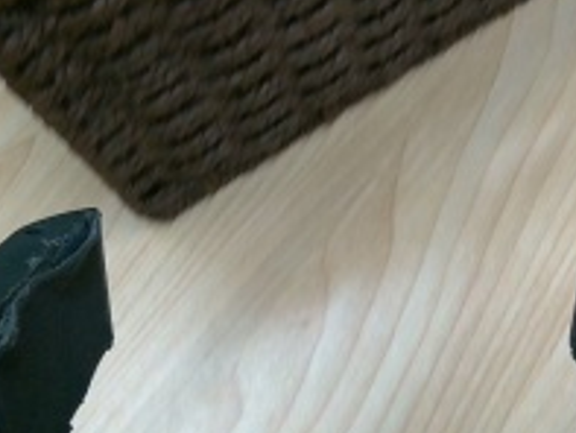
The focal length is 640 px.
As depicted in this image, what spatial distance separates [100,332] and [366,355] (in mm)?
129

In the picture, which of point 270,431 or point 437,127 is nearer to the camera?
point 270,431

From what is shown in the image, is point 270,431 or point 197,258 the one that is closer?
point 270,431

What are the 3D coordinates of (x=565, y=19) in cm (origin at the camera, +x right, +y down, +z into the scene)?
(11.3, -8.0, 26.3)

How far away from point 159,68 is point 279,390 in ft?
0.372

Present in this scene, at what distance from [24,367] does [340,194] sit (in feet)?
0.595

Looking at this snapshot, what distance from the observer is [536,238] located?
0.218 m

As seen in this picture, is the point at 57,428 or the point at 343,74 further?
the point at 343,74

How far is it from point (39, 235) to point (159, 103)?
5.24 inches

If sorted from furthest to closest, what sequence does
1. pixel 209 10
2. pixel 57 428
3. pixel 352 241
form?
pixel 352 241, pixel 209 10, pixel 57 428

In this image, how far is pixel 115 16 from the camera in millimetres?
190

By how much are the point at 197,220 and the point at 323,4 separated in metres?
0.095

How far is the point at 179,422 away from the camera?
216mm

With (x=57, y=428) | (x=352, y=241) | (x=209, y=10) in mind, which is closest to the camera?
(x=57, y=428)

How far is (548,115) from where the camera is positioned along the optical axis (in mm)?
242

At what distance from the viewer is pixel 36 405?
7.8cm

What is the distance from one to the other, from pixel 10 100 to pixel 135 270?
132 millimetres

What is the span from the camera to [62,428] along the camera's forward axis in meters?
0.086

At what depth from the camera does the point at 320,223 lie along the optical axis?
0.243m

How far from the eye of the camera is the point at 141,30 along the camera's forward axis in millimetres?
197

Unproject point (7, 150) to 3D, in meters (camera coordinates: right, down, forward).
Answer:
(-0.134, -0.031, 0.307)

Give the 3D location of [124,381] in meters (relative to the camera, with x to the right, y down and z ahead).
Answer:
(-0.060, 0.061, 0.229)

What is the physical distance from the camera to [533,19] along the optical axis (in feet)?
0.874
